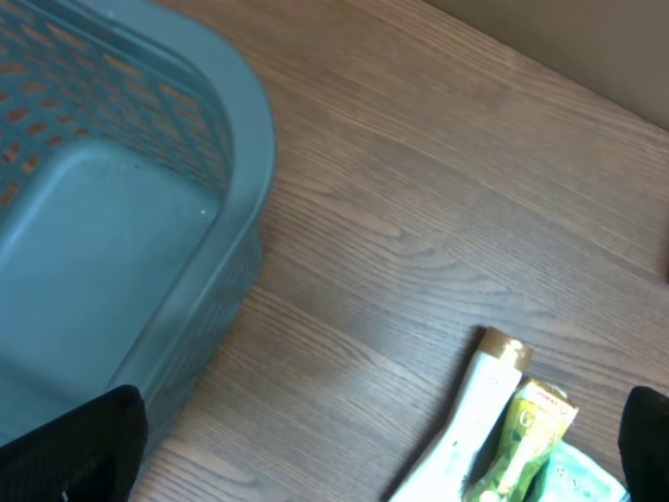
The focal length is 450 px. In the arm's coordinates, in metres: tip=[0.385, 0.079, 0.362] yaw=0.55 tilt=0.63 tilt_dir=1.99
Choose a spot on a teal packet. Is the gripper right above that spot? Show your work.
Teal packet: pixel (573, 480)
Going straight down, the gripper lands at: (337, 346)
Offset right in the image ≈ 0.225 m
Offset up in the image ≈ -0.123 m
Image right, in the arm's axes = (cos(yaw), sin(yaw)) = (cos(0.55), sin(0.55)) = (0.853, 0.523)
Image up, in the arm's axes = (-sin(yaw), cos(yaw)) = (-0.523, 0.853)
Move = offset right · image right + offset up · image up = 0.225 · (0.853, 0.523) + (-0.123) · (-0.523, 0.853) = (0.256, 0.013) m
New position = tip + move = (0.385, 0.079) + (0.256, 0.013) = (0.641, 0.092) m
Distance to move = √(0.256² + 0.013²) = 0.256 m
Lined up (within 0.02 m)? 0.256 ≥ 0.02, so no
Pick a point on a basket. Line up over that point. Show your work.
Basket: pixel (142, 162)
Going straight down, the gripper lands at: (337, 346)
Offset right in the image ≈ -0.195 m
Offset up in the image ≈ 0.176 m
Image right, in the arm's axes = (cos(yaw), sin(yaw)) = (cos(0.55), sin(0.55)) = (0.853, 0.523)
Image up, in the arm's axes = (-sin(yaw), cos(yaw)) = (-0.523, 0.853)
Move = offset right · image right + offset up · image up = -0.195 · (0.853, 0.523) + 0.176 · (-0.523, 0.853) = (-0.258, 0.048) m
New position = tip + move = (0.385, 0.079) + (-0.258, 0.048) = (0.127, 0.127) m
Distance to move = √((-0.258)² + 0.048²) = 0.262 m
Already lined up (within 0.02 m)? 0.262 ≥ 0.02, so no
